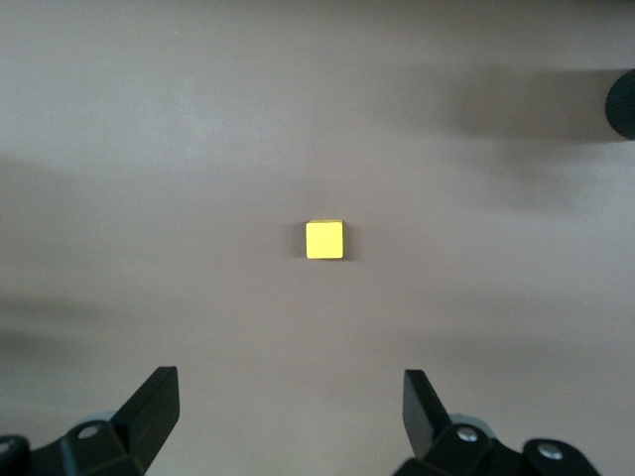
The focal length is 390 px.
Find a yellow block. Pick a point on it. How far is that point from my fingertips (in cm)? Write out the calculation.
Where the fingertips would meet: at (294, 379), depth ≈ 16.4 cm
Yellow block: at (324, 233), depth ≈ 53.1 cm
Ahead = object depth - fingertip depth = 53.1 - 16.4 = 36.7 cm
Right of the fingertips ≈ 1.8 cm
Down from the fingertips ≈ -6.8 cm
Distance = √(ahead² + right² + down²) = √(36.7² + 1.8² + (-6.8)²) = 37.4 cm
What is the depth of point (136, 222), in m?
0.602
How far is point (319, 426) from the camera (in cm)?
62.6
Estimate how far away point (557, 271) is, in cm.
56.3
